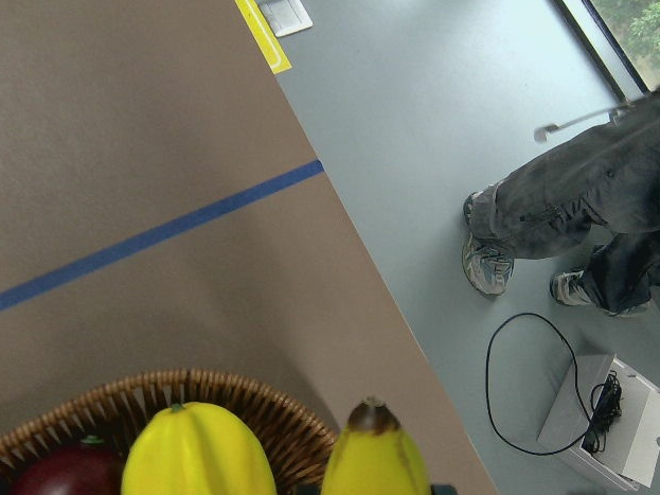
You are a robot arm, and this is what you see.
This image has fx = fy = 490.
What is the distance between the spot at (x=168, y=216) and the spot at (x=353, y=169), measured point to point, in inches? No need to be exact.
40 inches
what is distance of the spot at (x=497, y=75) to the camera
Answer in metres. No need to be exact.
1.49 metres
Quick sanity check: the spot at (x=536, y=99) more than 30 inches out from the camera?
yes
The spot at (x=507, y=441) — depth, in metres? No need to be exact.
1.23 metres
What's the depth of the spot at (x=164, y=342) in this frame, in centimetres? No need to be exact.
30 centimetres
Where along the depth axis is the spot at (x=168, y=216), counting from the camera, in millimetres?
320 millimetres
